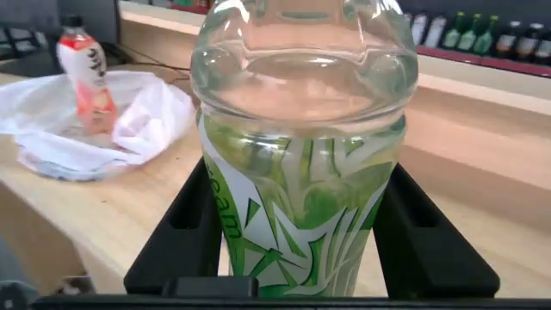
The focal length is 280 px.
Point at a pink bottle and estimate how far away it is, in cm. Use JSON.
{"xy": [86, 83], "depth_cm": 49.4}
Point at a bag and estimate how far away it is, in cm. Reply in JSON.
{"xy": [159, 114], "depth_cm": 50.9}
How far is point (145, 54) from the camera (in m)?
0.885
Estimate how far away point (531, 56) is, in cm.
136.7
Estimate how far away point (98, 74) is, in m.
0.500
